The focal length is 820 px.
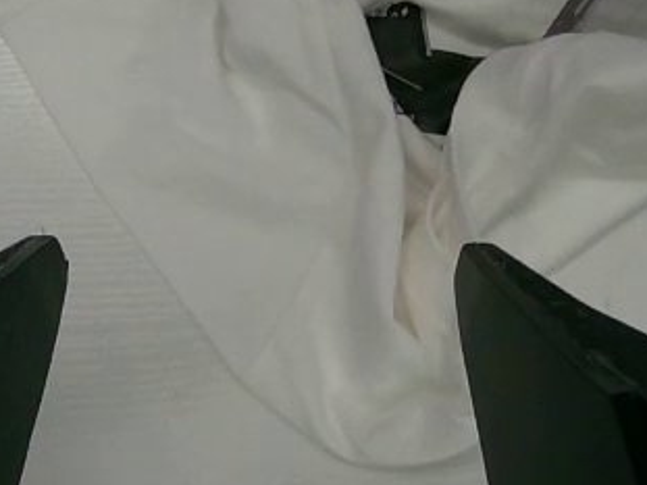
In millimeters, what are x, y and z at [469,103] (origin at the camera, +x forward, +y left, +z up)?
(310, -55, 54)

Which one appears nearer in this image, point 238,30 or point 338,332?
point 238,30

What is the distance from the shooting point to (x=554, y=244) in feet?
1.126

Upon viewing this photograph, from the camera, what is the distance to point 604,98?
279 mm

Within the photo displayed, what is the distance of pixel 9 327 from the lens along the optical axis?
123mm

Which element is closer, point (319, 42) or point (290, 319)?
point (319, 42)

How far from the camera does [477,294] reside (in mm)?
136

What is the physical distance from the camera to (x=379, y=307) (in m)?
0.313

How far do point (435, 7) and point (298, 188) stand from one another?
0.305 ft

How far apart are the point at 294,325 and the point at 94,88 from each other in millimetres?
127

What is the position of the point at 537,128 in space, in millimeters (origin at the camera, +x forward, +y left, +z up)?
(299, -78, 42)

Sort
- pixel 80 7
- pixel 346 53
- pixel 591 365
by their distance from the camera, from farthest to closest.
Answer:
1. pixel 80 7
2. pixel 346 53
3. pixel 591 365

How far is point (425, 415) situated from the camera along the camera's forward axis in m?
0.331

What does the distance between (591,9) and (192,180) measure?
0.176 m

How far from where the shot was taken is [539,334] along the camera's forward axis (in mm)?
103

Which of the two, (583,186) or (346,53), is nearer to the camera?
(346,53)

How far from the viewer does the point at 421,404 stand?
33.1cm

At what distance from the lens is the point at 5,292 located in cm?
12.0

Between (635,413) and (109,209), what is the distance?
0.907 ft

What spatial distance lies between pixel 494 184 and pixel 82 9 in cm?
18.1

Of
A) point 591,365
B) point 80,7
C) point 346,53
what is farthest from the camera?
point 80,7

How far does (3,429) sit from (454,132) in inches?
8.85

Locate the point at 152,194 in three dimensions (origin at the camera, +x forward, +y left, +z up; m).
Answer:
(0.328, 0.069, 0.020)
